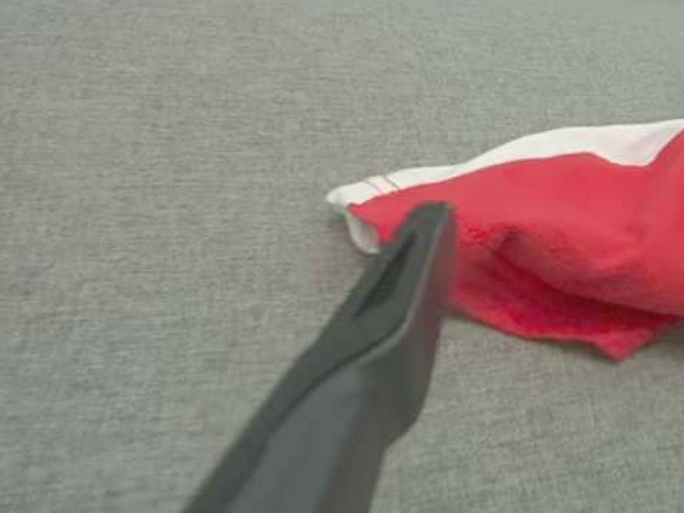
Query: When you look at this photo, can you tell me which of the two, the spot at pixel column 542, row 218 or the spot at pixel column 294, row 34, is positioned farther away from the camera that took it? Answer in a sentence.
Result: Between the spot at pixel column 294, row 34 and the spot at pixel column 542, row 218, the one that lies farther from the camera is the spot at pixel column 294, row 34.
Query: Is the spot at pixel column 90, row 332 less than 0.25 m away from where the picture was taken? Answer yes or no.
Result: yes
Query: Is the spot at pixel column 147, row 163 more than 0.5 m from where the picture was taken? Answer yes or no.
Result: no
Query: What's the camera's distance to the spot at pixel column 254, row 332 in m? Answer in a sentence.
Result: The distance between the camera and the spot at pixel column 254, row 332 comes out to 0.187 m.
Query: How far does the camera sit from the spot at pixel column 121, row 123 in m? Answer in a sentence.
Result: The depth at the spot at pixel column 121, row 123 is 0.241 m.
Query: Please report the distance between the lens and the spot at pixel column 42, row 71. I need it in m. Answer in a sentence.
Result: The distance from the camera to the spot at pixel column 42, row 71 is 0.258 m.
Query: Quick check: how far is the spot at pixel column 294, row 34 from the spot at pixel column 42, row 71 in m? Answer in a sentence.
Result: distance from the spot at pixel column 294, row 34 to the spot at pixel column 42, row 71 is roughly 0.085 m
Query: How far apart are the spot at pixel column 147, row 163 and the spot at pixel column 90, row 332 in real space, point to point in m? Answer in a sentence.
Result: Measured point to point, the spot at pixel column 147, row 163 and the spot at pixel column 90, row 332 are 0.060 m apart.
